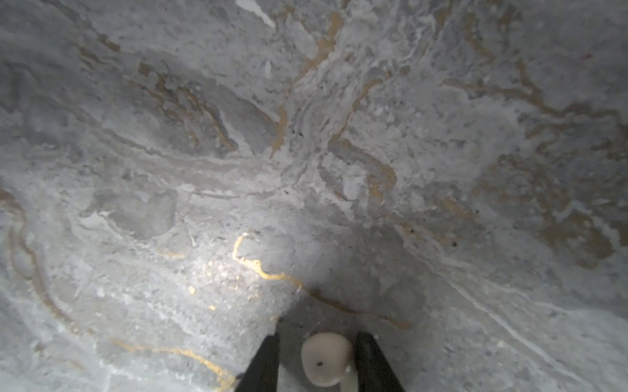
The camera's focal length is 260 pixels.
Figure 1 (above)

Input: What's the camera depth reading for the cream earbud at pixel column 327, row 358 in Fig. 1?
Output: The camera is 0.092 m from the cream earbud at pixel column 327, row 358 in Fig. 1.
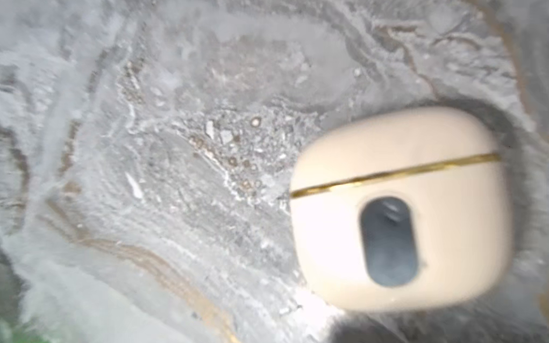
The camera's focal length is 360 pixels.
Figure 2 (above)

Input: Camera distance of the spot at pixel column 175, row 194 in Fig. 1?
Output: The spot at pixel column 175, row 194 in Fig. 1 sits about 0.094 m away.
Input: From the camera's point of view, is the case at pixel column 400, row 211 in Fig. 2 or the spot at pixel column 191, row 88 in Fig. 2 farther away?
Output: That would be the spot at pixel column 191, row 88 in Fig. 2.
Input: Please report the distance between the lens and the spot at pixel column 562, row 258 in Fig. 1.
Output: That's 0.087 m.
